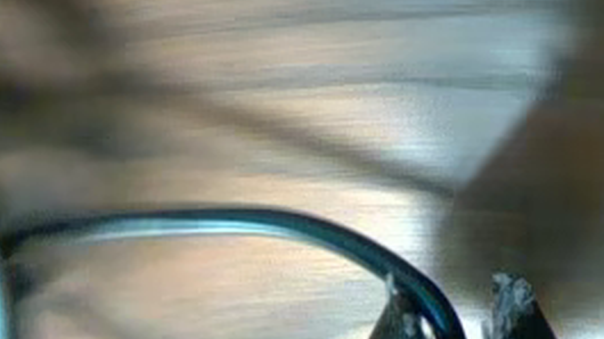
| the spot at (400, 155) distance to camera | 91 millimetres |
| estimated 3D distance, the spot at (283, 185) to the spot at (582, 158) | 43 millimetres |
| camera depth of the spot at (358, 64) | 87 millimetres |
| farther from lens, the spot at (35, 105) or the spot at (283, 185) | the spot at (35, 105) |
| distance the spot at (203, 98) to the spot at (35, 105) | 35 millimetres |
